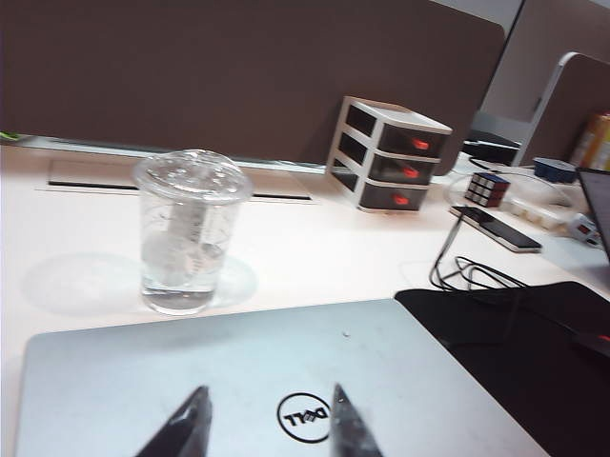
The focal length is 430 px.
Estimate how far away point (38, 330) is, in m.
0.32
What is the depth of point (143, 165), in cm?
33.9
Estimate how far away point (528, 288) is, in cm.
59.3
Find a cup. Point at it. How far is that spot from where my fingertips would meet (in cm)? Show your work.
Where the fingertips would meet: pixel (270, 402), depth ≈ 9.5 cm
Cup: pixel (192, 233), depth ≈ 33.7 cm
Forward = object depth - fingertip depth = 33.7 - 9.5 = 24.2 cm
Right of the fingertips ≈ -8.5 cm
Down from the fingertips ≈ -3.5 cm
Total distance = √(forward² + right² + down²) = √(24.2² + (-8.5)² + (-3.5)²) = 25.9 cm
